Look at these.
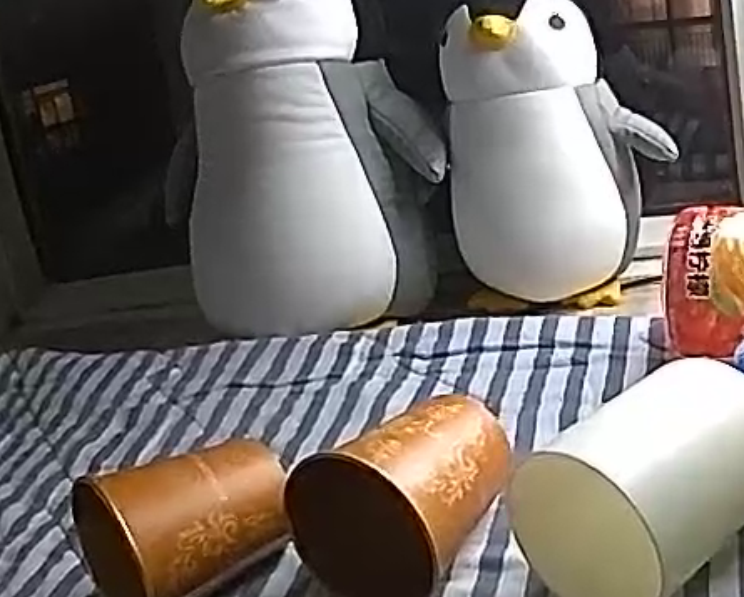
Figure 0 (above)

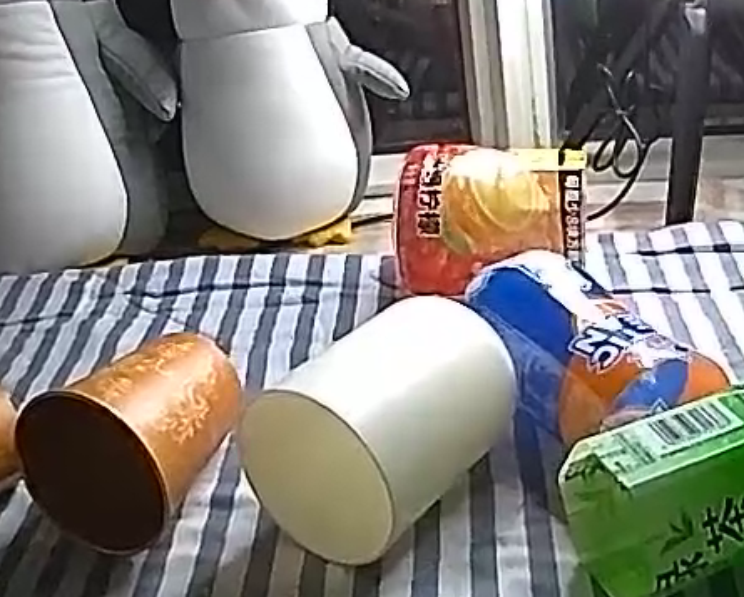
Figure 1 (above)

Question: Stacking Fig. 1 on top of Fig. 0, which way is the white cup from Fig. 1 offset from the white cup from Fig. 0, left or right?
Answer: left

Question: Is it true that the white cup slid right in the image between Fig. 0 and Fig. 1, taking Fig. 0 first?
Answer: no

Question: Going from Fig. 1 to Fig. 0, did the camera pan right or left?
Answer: left

